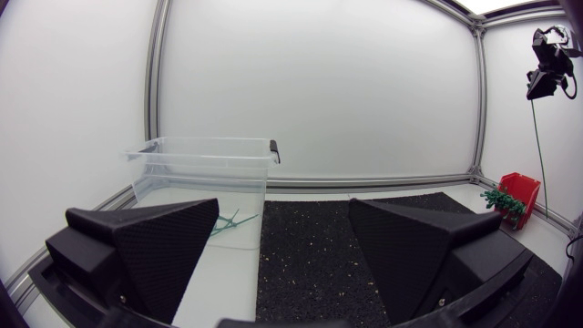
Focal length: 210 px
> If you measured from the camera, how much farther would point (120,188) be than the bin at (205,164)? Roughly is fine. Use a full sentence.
The depth offset of point (120,188) relative to the bin at (205,164) is 0.15m.
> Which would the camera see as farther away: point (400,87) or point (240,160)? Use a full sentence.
Comparing how far point (400,87) and point (240,160) are from the camera, the farther is point (400,87).
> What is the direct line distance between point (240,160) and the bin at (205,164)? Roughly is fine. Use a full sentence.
In the real scene, point (240,160) and the bin at (205,164) are separated by 0.05m, point to point.
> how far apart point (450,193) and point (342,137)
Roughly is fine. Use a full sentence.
Taking depth into account, point (450,193) and point (342,137) are 0.49m apart.
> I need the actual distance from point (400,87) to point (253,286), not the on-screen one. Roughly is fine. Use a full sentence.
The distance of point (400,87) from point (253,286) is about 0.70m.
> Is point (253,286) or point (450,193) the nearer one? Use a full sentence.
Comparing point (253,286) and point (450,193), the smaller distance from the camera belongs to point (253,286).
